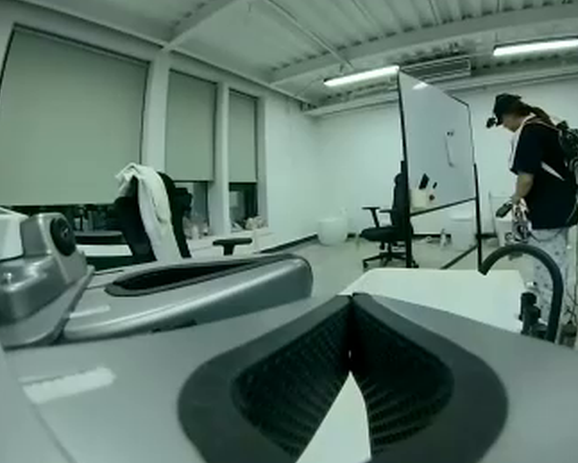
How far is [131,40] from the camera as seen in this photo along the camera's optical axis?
2.510 meters

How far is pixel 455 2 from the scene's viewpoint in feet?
5.742

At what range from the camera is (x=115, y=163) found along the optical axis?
2.869m

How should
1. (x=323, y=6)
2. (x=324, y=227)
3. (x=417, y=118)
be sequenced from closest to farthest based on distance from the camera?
(x=417, y=118) < (x=323, y=6) < (x=324, y=227)

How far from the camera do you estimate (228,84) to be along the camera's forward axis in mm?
3602

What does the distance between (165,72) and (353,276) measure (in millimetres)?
3272

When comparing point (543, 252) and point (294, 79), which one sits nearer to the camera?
point (543, 252)

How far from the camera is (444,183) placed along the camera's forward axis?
163.1cm

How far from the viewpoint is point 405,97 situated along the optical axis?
1331mm

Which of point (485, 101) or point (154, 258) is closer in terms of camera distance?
point (154, 258)

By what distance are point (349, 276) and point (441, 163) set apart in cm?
181.3

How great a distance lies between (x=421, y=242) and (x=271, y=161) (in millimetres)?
2763

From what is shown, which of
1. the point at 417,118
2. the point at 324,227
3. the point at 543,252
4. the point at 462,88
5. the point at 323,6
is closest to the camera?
the point at 543,252

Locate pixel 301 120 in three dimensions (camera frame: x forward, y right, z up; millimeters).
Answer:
(4753, 178, 2037)

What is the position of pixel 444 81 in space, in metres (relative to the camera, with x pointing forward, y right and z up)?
(3.197, 2.308, 2.234)

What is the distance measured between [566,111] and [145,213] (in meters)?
4.954

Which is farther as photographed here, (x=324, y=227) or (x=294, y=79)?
(x=324, y=227)

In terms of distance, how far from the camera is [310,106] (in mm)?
4694

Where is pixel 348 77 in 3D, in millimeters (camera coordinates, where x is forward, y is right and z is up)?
(3264, 752, 2110)

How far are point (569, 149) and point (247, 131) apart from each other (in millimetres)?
4132

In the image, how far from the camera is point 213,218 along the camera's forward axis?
391.7cm

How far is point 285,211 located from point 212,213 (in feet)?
4.218

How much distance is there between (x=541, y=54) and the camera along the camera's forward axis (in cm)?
218.4
